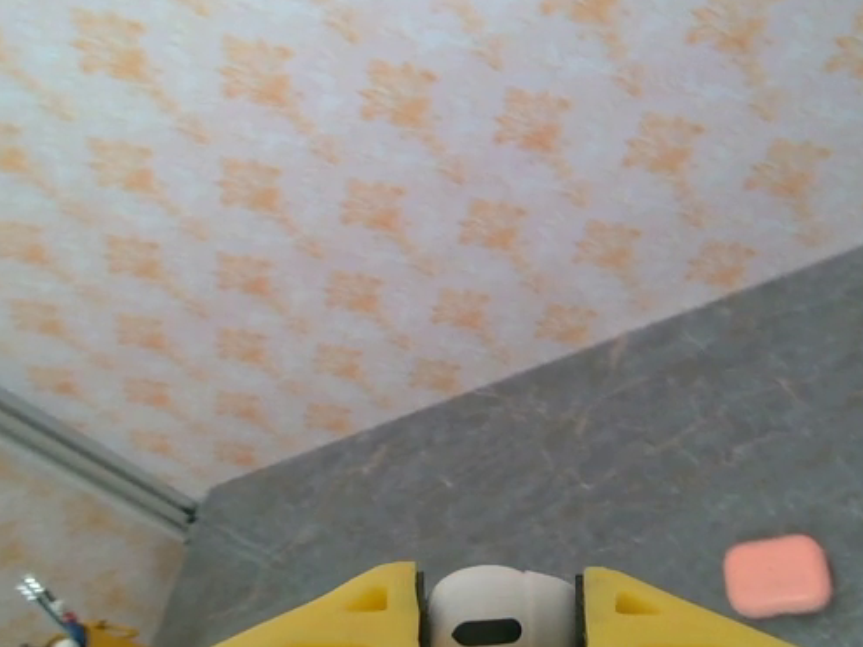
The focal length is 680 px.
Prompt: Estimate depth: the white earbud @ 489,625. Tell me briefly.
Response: 8.2 cm from the camera.

